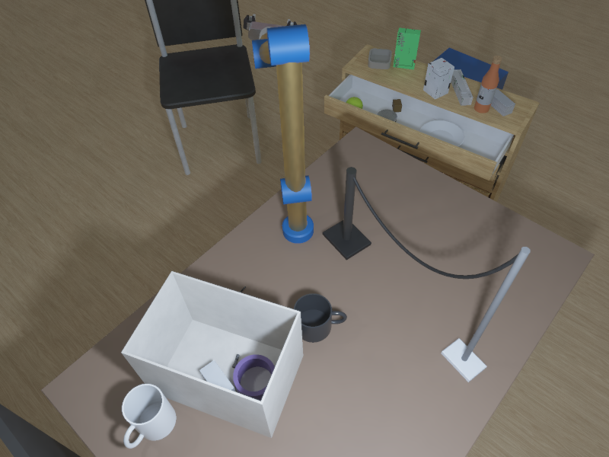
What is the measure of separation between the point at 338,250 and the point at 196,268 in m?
0.392

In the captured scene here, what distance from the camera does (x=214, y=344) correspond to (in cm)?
121.2

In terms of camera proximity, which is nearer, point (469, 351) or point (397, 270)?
point (469, 351)

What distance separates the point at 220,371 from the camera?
45.06 inches

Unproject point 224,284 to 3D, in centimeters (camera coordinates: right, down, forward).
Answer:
(-21.3, 14.8, 132.0)

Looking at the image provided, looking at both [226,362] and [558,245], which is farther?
[558,245]

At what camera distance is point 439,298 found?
127.9 cm

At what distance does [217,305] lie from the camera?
1133 mm

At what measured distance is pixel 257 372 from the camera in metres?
1.167

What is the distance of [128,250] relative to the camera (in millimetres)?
2327

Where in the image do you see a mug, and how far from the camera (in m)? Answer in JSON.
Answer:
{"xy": [145, 410], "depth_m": 1.118}

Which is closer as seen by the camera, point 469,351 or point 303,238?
point 469,351

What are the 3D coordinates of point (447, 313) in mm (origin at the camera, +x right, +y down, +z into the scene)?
(359, 214, 1252)

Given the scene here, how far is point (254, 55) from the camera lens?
3.948ft

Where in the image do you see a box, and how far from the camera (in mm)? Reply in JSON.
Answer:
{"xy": [216, 375], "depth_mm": 1138}

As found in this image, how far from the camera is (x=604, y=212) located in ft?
7.871

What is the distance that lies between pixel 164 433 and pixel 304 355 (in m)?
0.355

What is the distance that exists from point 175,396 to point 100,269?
1351mm

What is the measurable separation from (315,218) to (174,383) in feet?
2.073
